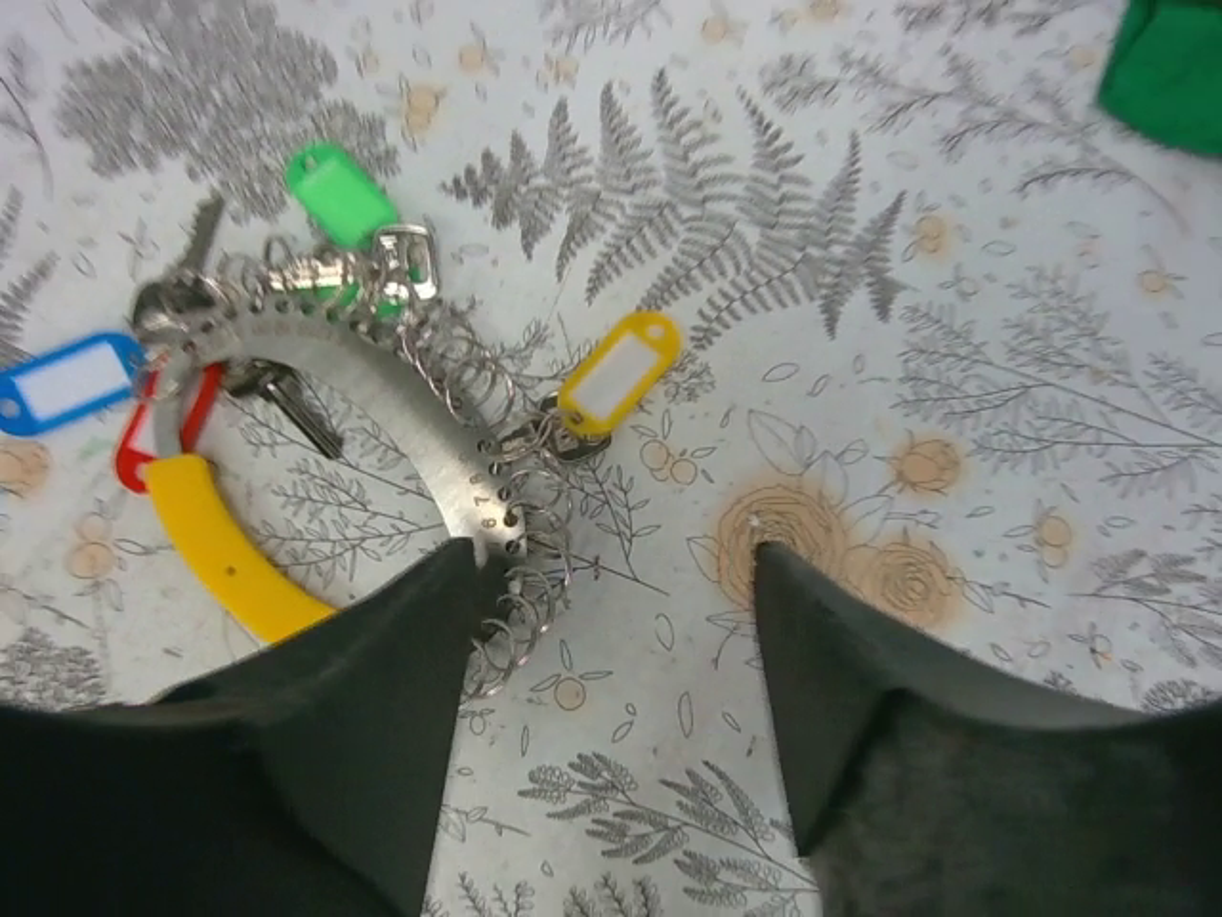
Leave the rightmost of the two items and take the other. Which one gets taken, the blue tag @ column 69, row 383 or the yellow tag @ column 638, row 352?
The blue tag
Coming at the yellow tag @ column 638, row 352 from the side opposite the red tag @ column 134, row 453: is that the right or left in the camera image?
Right
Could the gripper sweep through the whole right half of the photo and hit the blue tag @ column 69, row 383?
No
